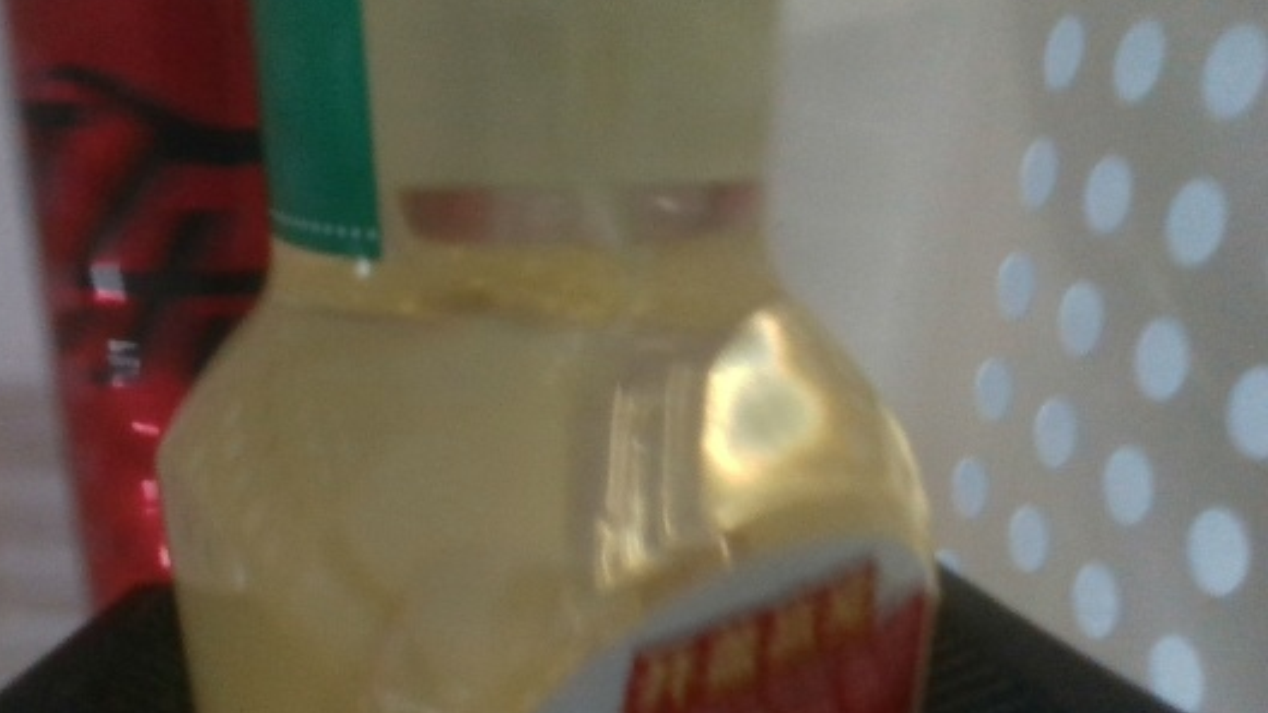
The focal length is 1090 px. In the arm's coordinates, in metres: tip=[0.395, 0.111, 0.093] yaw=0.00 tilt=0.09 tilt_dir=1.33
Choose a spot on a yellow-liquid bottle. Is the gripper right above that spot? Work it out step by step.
Yellow-liquid bottle: pixel (548, 428)
Going straight down, the gripper lands at: (534, 660)
Offset right in the image ≈ 0.005 m
Offset up in the image ≈ 0.013 m
Image right, in the arm's axes = (cos(yaw), sin(yaw)) = (cos(0.00), sin(0.00)) = (1.000, 0.000)
Image up, in the arm's axes = (-sin(yaw), cos(yaw)) = (0.000, 1.000)
Move = offset right * image right + offset up * image up = 0.005 * (1.000, 0.000) + 0.013 * (0.000, 1.000) = (0.005, 0.013) m
Target = tip + move = (0.395, 0.111) + (0.005, 0.013) = (0.400, 0.124) m
Distance to move = sqrt(0.005^2 + 0.013^2) = 0.014 m
Lined up (within 0.02 m)? 0.014 < 0.02, so yes
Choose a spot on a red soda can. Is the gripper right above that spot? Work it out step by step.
Red soda can: pixel (128, 234)
Going straight down, the gripper lands at: (534, 660)
Offset right in the image ≈ -0.067 m
Offset up in the image ≈ 0.036 m
Image right, in the arm's axes = (cos(yaw), sin(yaw)) = (cos(0.00), sin(0.00)) = (1.000, 0.000)
Image up, in the arm's axes = (-sin(yaw), cos(yaw)) = (0.000, 1.000)
Move = offset right * image right + offset up * image up = -0.067 * (1.000, 0.000) + 0.036 * (0.000, 1.000) = (-0.067, 0.036) m
Target = tip + move = (0.395, 0.111) + (-0.067, 0.036) = (0.328, 0.147) m
Distance to move = sqrt((-0.067)^2 + 0.036^2) = 0.076 m
Lined up (within 0.02 m)? 0.076 >= 0.02, so no
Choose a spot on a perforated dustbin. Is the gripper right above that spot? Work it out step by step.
Perforated dustbin: pixel (1149, 260)
Going straight down, the gripper lands at: (534, 660)
Offset right in the image ≈ 0.110 m
Offset up in the image ≈ 0.028 m
Image right, in the arm's axes = (cos(yaw), sin(yaw)) = (cos(0.00), sin(0.00)) = (1.000, 0.000)
Image up, in the arm's axes = (-sin(yaw), cos(yaw)) = (0.000, 1.000)
Move = offset right * image right + offset up * image up = 0.110 * (1.000, 0.000) + 0.028 * (0.000, 1.000) = (0.110, 0.028) m
Target = tip + move = (0.395, 0.111) + (0.110, 0.028) = (0.505, 0.139) m
Distance to move = sqrt(0.110^2 + 0.028^2) = 0.114 m
Lined up (within 0.02 m)? 0.114 >= 0.02, so no
